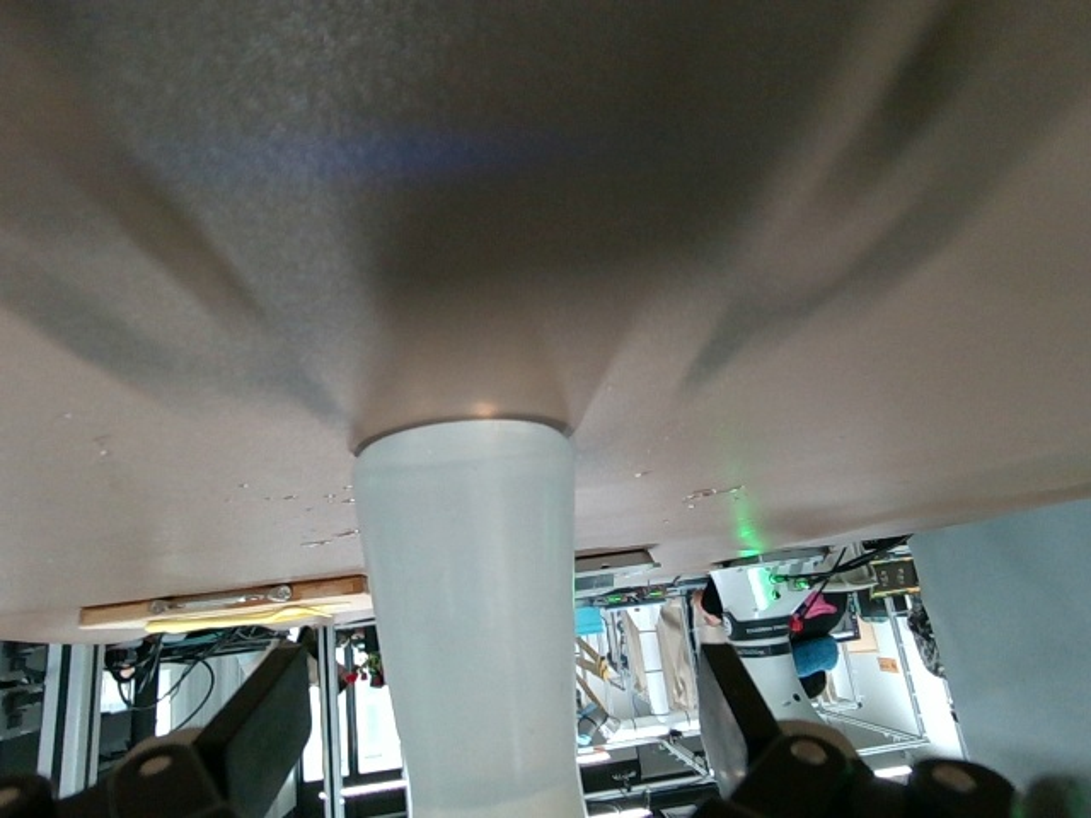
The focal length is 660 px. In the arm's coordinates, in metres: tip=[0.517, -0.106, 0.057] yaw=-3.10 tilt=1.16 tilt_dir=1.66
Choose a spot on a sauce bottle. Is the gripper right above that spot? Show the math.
Sauce bottle: pixel (469, 597)
Going straight down, the gripper lands at: (484, 410)
Gap right in the picture ≈ -0.010 m
Gap up in the picture ≈ -0.013 m
Picture right, in the arm's axes = (cos(yaw), sin(yaw)) = (cos(-3.10), sin(-3.10)) = (-0.999, -0.042)
Picture up, in the arm's axes = (-sin(yaw), cos(yaw)) = (0.042, -0.999)
Move = gap right · picture right + gap up · picture up = -0.010 · (-0.999, -0.042) + (-0.013) · (0.042, -0.999) = (0.009, 0.013) m
Target = tip + move = (0.517, -0.106) + (0.009, 0.013) = (0.526, -0.093) m
Length of the move = √(0.009² + 0.013²) = 0.016 m
Lined up (within 0.02 m)? 0.016 < 0.02, so yes
